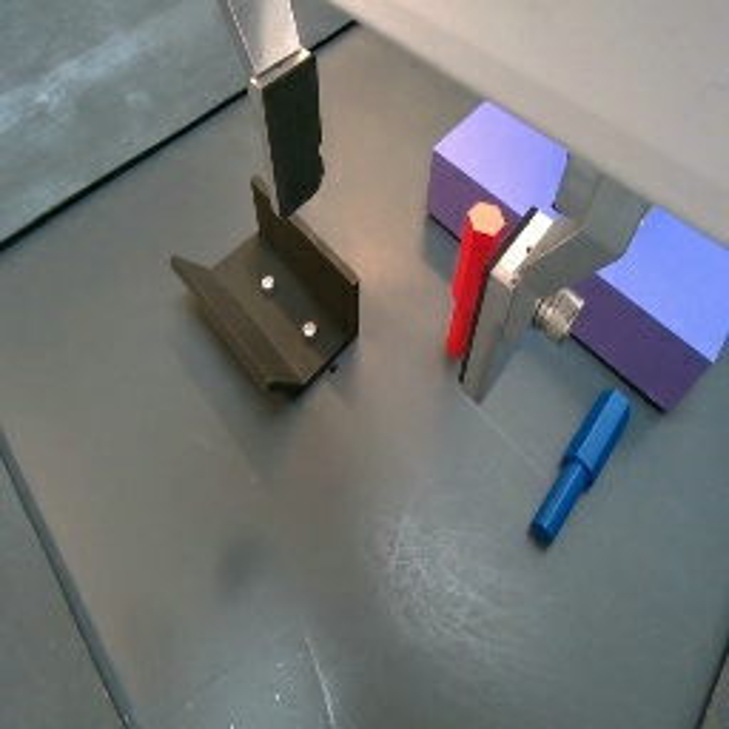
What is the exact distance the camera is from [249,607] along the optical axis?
0.872ft

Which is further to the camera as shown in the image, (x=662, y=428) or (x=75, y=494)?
(x=662, y=428)

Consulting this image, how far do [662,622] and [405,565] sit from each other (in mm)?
155

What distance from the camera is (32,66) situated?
1.287 feet

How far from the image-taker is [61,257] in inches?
15.19

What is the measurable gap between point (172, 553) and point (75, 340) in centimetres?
16.4

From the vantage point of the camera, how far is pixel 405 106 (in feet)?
1.59

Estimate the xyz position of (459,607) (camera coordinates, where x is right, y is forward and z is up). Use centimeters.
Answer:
(6.2, 26.7, -11.0)

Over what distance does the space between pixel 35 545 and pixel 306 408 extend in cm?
17.9

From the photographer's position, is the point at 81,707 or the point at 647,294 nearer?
the point at 81,707

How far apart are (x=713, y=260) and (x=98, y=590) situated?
0.45m

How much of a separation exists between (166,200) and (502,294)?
1.289 feet

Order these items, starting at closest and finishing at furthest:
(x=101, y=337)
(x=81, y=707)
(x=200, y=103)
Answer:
(x=81, y=707) < (x=101, y=337) < (x=200, y=103)

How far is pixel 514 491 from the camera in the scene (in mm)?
299

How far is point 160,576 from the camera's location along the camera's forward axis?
0.895 ft

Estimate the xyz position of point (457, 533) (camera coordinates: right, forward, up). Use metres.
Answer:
(0.065, 0.286, -0.082)

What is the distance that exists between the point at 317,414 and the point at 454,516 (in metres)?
0.11

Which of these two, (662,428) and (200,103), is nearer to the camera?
(662,428)

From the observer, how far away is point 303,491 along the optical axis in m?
0.30

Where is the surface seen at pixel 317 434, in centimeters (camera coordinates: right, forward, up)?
(-2.8, 31.6, -3.7)

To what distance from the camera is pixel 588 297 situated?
32.4 centimetres

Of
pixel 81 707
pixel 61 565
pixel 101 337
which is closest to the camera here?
pixel 81 707

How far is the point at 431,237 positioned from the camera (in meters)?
0.40
